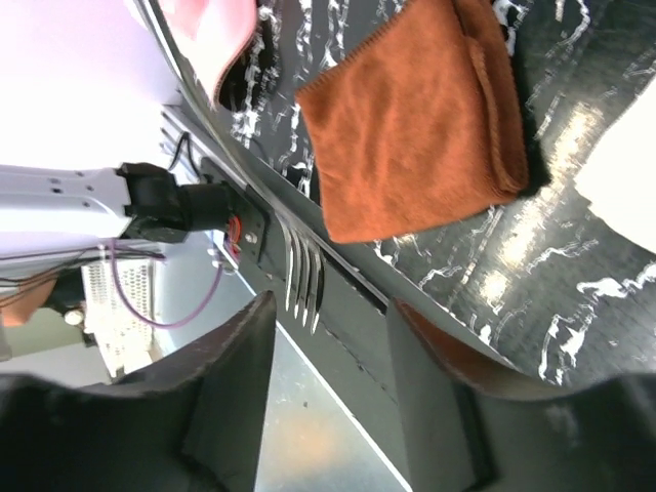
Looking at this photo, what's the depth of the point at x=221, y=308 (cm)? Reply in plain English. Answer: Measured from the camera, the point at x=221, y=308 is 63 centimeters away.
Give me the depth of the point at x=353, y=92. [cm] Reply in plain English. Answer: The point at x=353, y=92 is at a depth of 31 centimeters.
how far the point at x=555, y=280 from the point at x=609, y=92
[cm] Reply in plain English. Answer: Taking depth into account, the point at x=555, y=280 and the point at x=609, y=92 are 11 centimeters apart.
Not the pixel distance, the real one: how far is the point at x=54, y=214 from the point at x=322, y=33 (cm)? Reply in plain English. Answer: The distance from the point at x=54, y=214 to the point at x=322, y=33 is 30 centimeters.
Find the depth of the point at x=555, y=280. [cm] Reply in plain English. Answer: The z-distance from the camera to the point at x=555, y=280 is 24 centimeters.
